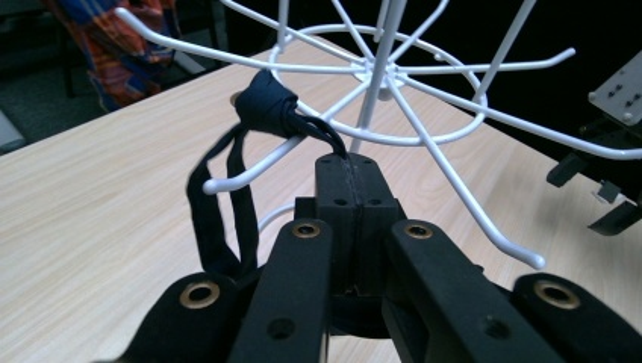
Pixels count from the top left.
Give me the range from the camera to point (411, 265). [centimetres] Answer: 6.6 cm.
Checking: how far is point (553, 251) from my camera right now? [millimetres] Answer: 366 mm.
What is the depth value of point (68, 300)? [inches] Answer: 9.8 in.
